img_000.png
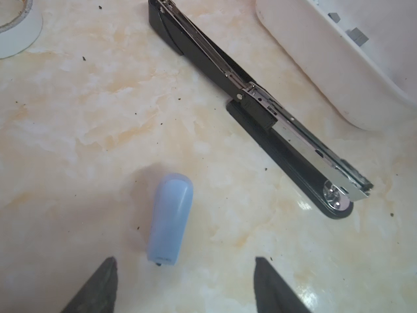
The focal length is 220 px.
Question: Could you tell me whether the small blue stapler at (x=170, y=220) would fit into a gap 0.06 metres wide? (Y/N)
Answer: Y.

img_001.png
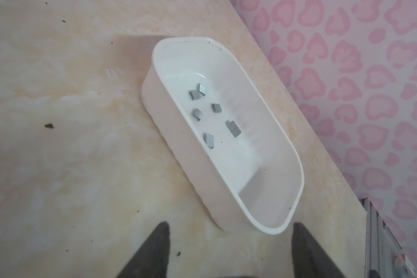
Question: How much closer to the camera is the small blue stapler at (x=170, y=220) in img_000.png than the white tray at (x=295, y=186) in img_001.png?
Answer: 0.146 metres.

